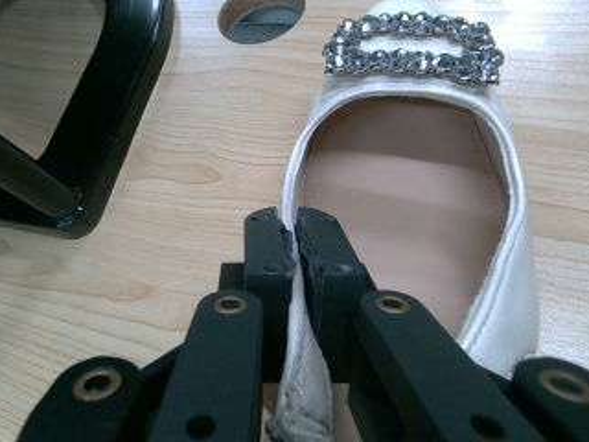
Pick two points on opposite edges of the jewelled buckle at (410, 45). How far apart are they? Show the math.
Physical size ≈ 4.8 cm
Endpoints: (331, 39), (502, 52)
Size in the image = √((502 − 331)² + (52 − 39)²) = 171 px
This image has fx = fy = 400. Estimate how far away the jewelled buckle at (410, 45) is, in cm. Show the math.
Distance from the camera = focal length × physical size / size in the image = 400 × 4.8 / 171 = 11.2 cm
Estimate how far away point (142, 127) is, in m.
0.209
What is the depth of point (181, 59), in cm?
22.2
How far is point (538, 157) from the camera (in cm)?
15.2
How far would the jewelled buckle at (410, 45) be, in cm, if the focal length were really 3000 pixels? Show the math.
Distance from the camera = focal length × physical size / size in the image = 3000 × 4.8 / 171 = 84.2 cm
